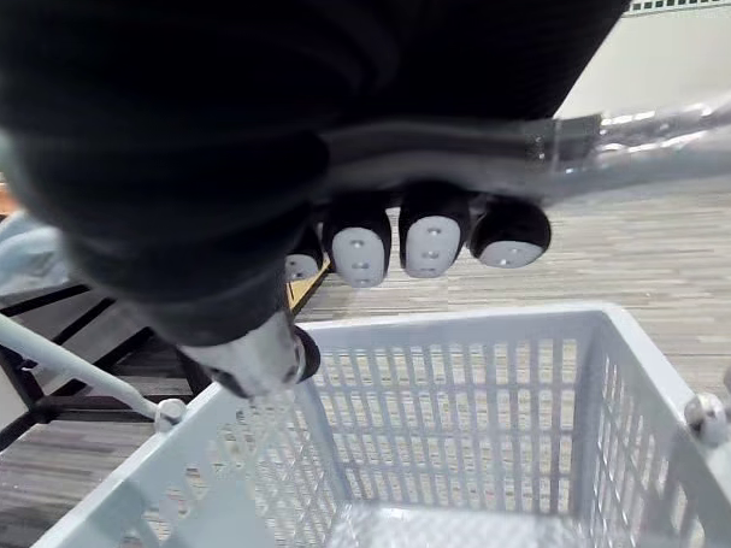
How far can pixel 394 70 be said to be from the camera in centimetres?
6.6

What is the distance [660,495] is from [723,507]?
0.049m

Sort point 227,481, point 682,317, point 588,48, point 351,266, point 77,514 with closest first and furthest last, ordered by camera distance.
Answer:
point 588,48, point 351,266, point 77,514, point 227,481, point 682,317

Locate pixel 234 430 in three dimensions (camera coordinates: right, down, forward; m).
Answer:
(-0.090, 0.107, 0.245)

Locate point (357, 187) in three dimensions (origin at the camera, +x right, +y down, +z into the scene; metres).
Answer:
(-0.002, -0.020, 0.085)

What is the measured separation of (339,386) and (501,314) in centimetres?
15.2

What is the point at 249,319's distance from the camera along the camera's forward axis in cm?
7.5

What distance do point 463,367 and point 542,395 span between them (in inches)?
2.41

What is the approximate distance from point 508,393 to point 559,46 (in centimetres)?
26.8

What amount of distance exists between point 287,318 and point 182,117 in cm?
5.2

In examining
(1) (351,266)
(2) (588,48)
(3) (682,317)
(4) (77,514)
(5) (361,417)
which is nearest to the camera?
(2) (588,48)

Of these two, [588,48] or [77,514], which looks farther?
[77,514]

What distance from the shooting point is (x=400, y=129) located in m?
0.075

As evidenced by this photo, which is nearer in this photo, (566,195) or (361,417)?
(566,195)

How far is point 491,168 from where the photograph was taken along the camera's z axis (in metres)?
0.079

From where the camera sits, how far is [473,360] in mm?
282

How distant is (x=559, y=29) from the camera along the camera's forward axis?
0.062 m

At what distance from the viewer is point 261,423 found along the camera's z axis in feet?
0.896

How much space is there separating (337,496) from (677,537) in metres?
0.284

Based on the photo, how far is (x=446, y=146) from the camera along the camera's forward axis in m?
0.077

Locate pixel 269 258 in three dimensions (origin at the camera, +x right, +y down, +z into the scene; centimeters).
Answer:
(-1.7, -0.3, 6.6)

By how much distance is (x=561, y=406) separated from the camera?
0.898 ft

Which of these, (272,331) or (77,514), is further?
(77,514)
